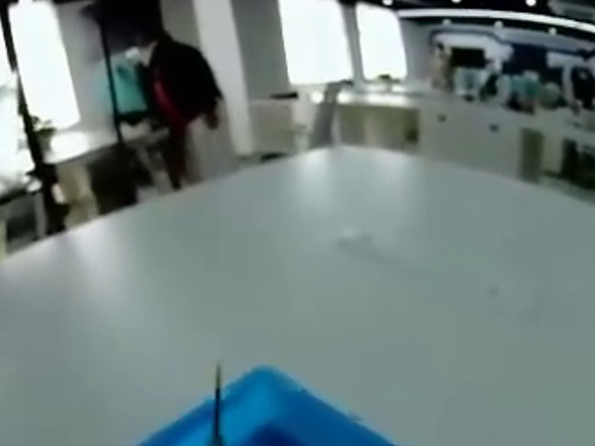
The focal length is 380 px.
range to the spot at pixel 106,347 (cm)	33.9
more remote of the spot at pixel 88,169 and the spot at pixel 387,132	spot at pixel 387,132
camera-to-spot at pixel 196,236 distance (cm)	59.1
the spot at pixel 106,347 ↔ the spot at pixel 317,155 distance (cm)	84.5
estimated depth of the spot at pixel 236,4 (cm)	332.9
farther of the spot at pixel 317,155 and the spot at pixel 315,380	spot at pixel 317,155
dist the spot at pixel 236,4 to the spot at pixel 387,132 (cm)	190.5
